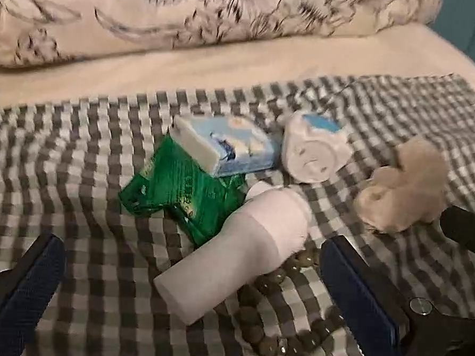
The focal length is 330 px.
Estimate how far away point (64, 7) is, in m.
0.30
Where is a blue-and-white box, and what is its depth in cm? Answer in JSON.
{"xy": [231, 143], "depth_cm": 21.7}
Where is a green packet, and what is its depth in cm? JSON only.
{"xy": [183, 191], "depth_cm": 19.9}
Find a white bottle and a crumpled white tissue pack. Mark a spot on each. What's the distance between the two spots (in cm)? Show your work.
White bottle: at (242, 249), depth: about 17.2 cm
Crumpled white tissue pack: at (314, 149), depth: about 21.7 cm
Difference in the image plane: about 7.9 cm
Depth difference = 21.7 - 17.2 = 4.5 cm
Distance = sqrt(difference in the image plane^2 + depth difference^2) = sqrt(7.9^2 + 4.5^2) = 9.1 cm
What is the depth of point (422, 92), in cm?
32.1
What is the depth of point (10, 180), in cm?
22.9
